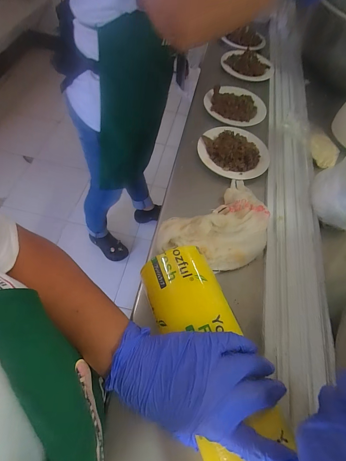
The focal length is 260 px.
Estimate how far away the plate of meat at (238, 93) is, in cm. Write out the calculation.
Edges: (203, 100), (267, 112)
Physical size ~ 15.8 cm
Size in pixels = sqrt((267 - 203)**2 + (112 - 100)**2) = 65 px
Depth = focal length * physical size / size in pixels = 260 * 15.8 / 65 = 63.2 cm
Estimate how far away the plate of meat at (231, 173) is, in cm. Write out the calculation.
Edges: (197, 153), (269, 153)
Physical size ~ 14.8 cm
Size in pixels = 269 - 197 = 72 px
Depth = focal length * physical size / size in pixels = 260 * 14.8 / 72 = 53.4 cm
